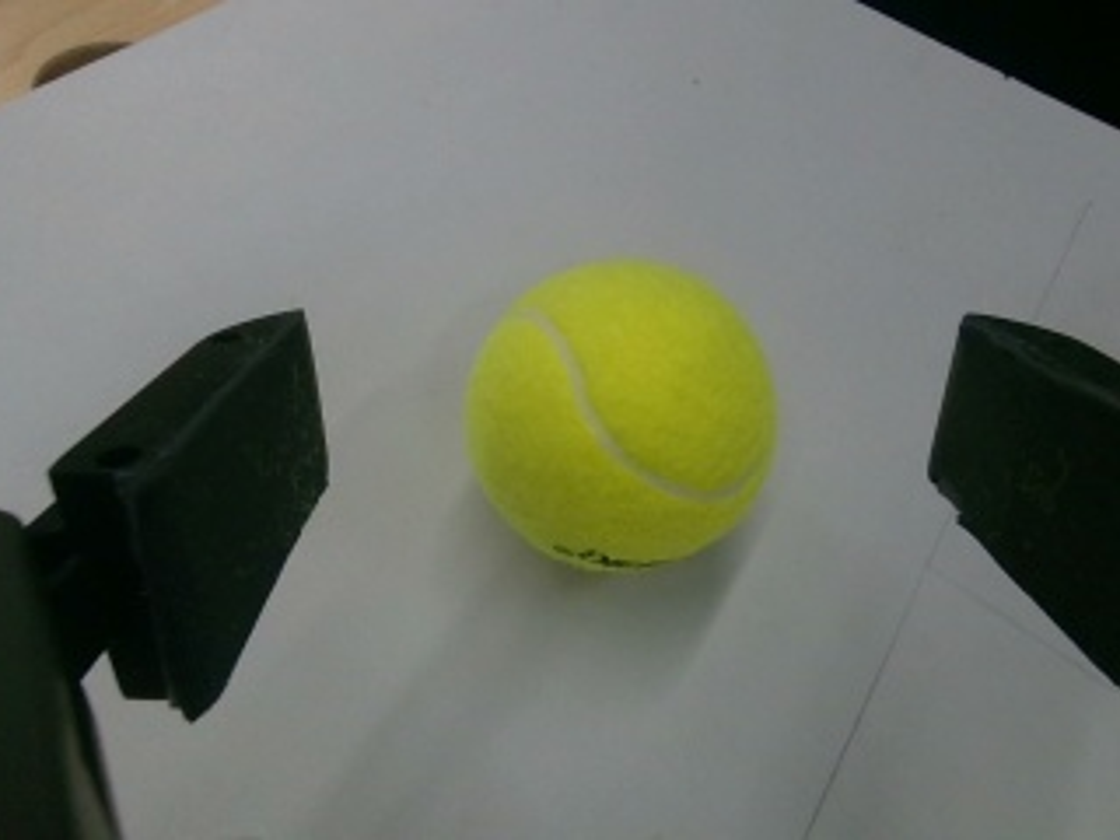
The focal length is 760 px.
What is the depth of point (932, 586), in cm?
19.2
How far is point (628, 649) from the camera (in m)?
0.171
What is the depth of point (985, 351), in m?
0.090
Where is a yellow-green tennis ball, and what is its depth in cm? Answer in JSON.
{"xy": [621, 386], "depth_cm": 13.4}
